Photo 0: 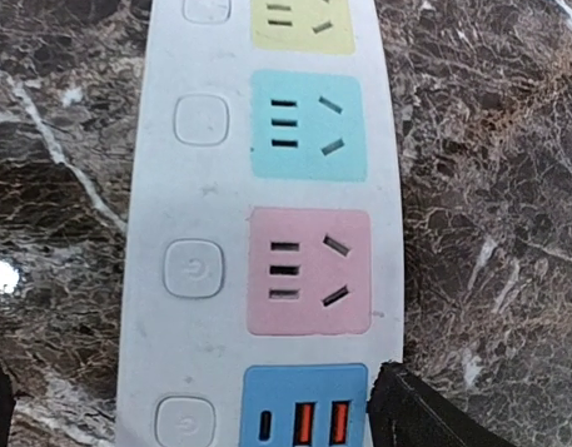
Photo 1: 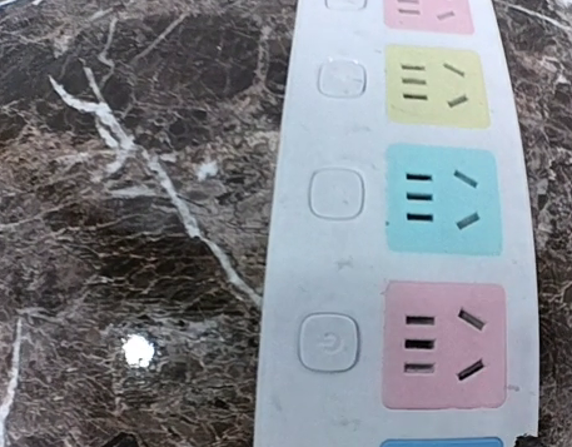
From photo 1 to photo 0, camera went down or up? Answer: Down.
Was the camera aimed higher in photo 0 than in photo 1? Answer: No.
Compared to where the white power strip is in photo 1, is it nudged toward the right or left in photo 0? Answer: Left.
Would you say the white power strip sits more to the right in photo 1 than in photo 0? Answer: Yes.
